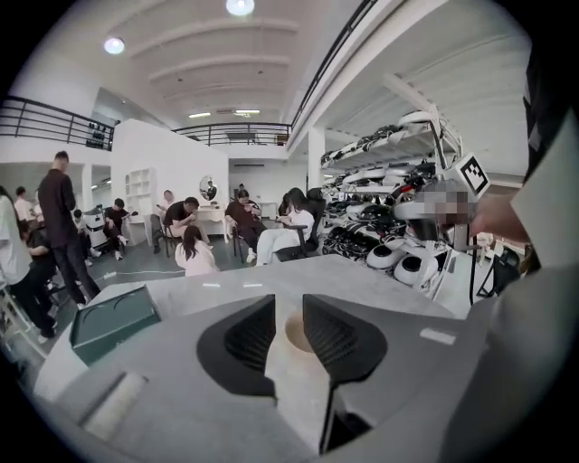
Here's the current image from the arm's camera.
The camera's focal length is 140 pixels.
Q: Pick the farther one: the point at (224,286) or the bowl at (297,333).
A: the point at (224,286)
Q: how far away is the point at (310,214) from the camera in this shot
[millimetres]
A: around 1684 mm
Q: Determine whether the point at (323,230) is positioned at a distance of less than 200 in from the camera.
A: yes
